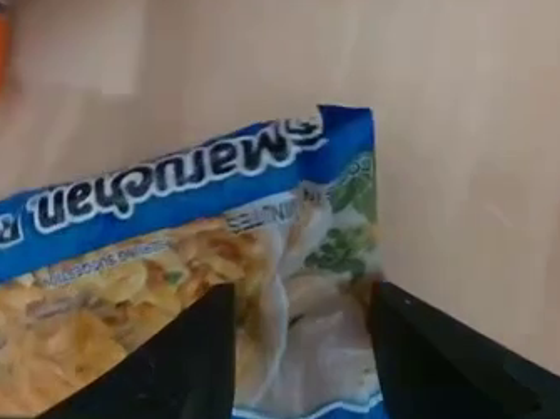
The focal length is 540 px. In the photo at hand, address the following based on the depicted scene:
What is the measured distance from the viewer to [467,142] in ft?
0.452

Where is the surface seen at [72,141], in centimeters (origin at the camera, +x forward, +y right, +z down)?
(14.3, -5.6, -1.8)

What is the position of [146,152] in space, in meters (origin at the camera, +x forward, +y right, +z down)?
(0.142, -0.035, -0.015)

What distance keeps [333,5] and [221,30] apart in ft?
0.094

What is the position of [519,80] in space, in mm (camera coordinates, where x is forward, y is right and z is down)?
(135, 59, -32)

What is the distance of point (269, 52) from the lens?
136 millimetres

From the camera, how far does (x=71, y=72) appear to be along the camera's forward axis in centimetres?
14.0

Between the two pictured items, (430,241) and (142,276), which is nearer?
(142,276)

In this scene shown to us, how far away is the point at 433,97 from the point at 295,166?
5.5cm

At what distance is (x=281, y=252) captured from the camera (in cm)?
10.2

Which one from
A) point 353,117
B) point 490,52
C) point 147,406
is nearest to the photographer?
point 147,406

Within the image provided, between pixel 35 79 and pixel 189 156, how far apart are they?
0.066 meters

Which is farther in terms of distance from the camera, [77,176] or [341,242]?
[77,176]

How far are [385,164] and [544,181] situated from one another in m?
0.040

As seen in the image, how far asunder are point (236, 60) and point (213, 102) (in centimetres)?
1.2

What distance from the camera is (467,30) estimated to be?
0.133 metres

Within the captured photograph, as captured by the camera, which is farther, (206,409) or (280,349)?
(280,349)

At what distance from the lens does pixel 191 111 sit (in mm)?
140

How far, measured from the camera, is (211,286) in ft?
0.339

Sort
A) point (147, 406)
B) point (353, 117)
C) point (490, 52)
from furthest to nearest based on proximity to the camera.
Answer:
point (490, 52) > point (353, 117) > point (147, 406)

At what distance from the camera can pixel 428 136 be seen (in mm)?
138

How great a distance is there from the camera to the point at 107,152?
143mm
